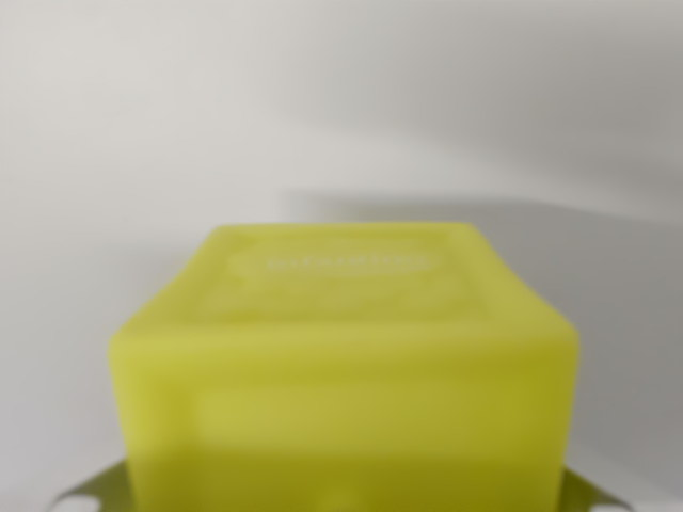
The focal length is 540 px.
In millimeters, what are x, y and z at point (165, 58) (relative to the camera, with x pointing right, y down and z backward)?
(-47, -51, -139)

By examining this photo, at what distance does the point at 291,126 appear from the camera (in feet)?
0.471

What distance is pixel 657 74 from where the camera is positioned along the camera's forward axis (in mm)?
139

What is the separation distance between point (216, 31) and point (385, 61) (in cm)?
4.4

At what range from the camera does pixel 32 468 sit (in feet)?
0.574

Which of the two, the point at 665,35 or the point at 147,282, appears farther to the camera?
the point at 147,282

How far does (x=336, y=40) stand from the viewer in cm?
13.7

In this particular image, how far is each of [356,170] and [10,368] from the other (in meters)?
0.121

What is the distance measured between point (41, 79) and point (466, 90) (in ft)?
0.363

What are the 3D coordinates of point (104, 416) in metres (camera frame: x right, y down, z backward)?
(-0.076, 0.049, -0.169)

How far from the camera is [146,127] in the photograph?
0.144 m

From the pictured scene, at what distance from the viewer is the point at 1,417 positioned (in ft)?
0.558

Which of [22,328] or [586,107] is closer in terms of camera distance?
[586,107]

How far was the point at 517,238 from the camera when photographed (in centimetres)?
15.1

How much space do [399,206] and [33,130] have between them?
0.100 metres

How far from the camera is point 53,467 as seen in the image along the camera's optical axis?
175 millimetres

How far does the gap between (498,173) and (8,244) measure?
139 millimetres

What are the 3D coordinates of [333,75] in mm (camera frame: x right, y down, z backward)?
(-4, -47, -140)

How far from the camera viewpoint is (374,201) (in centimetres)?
14.9
